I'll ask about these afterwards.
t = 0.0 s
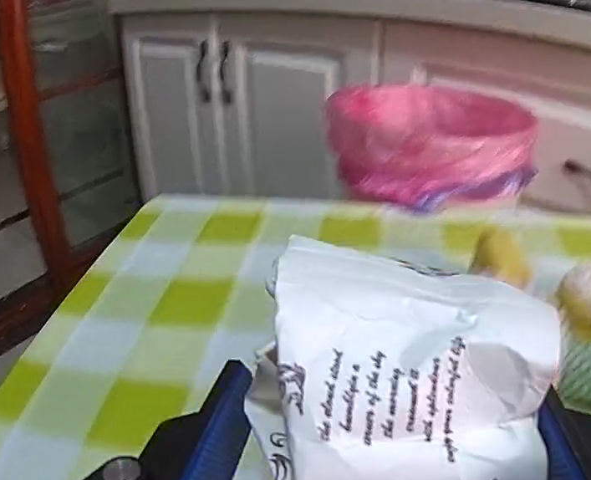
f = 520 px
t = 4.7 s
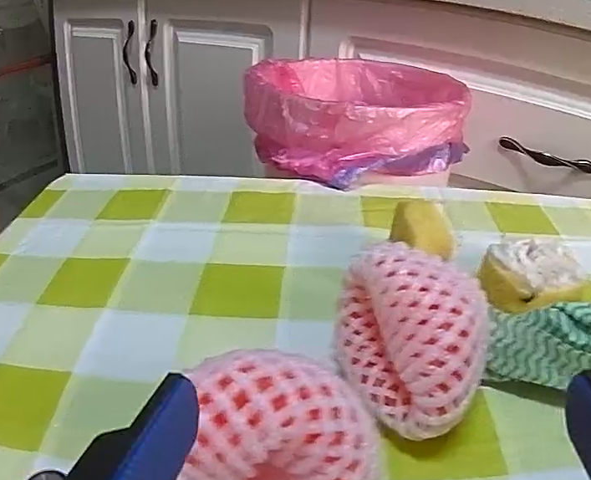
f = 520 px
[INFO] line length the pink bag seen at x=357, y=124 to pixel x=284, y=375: 337 mm
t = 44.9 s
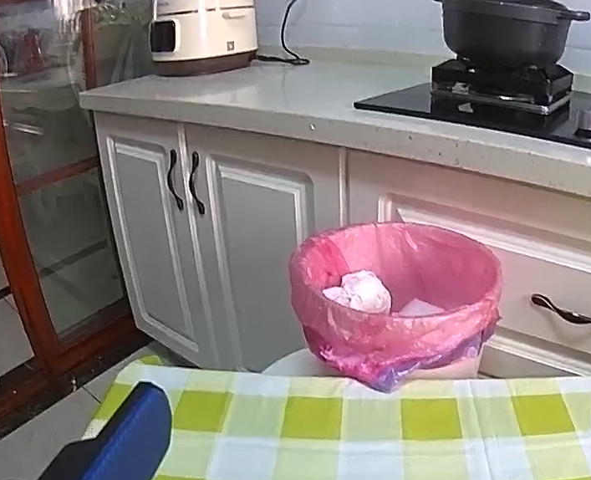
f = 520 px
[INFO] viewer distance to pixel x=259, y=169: 897 mm
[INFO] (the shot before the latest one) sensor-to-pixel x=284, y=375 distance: 161 mm
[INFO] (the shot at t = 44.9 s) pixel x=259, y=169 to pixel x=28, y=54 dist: 807 mm
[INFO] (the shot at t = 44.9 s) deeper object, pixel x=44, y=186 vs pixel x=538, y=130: pixel x=44, y=186
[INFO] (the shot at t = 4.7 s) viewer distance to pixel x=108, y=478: 78 mm
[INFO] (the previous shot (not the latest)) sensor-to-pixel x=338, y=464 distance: 155 mm
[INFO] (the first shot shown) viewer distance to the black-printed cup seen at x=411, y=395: 86 mm
